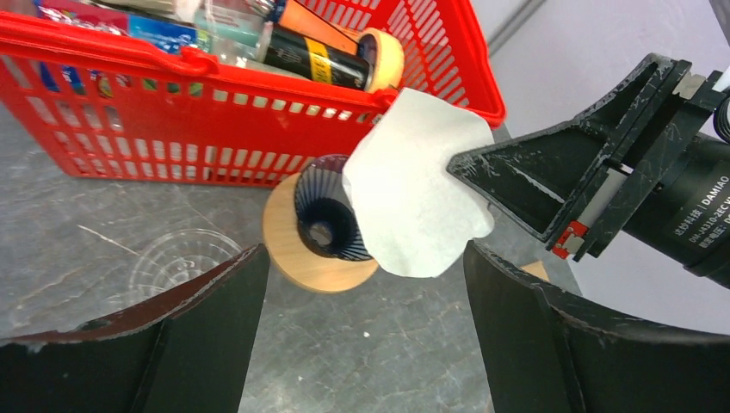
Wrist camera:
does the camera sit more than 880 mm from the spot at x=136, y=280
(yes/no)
no
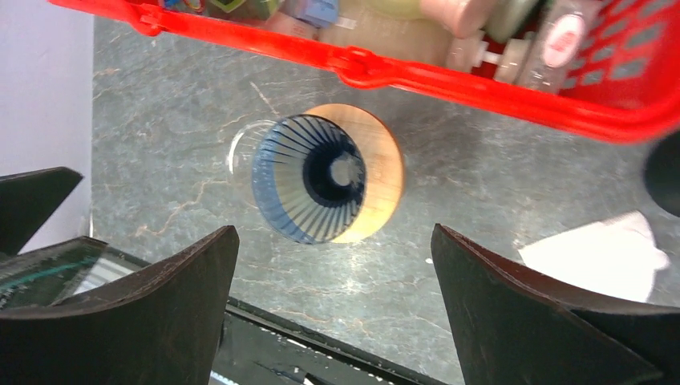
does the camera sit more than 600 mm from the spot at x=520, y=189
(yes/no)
no
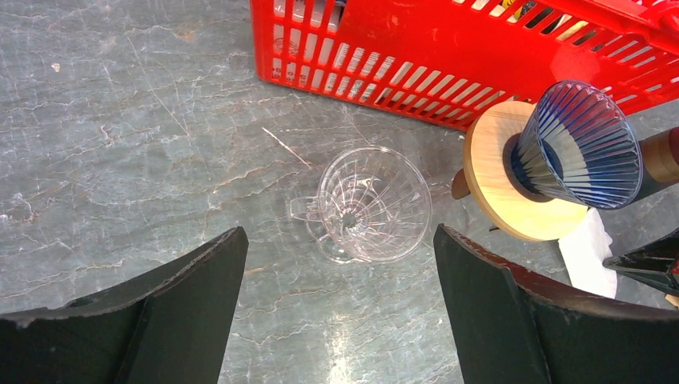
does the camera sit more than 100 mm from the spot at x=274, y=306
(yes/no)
yes
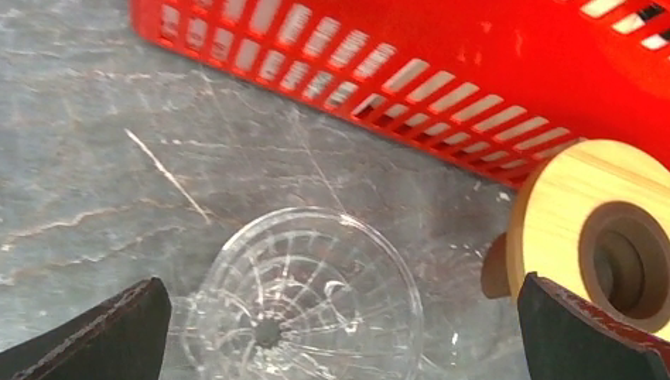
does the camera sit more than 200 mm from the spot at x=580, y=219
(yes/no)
yes
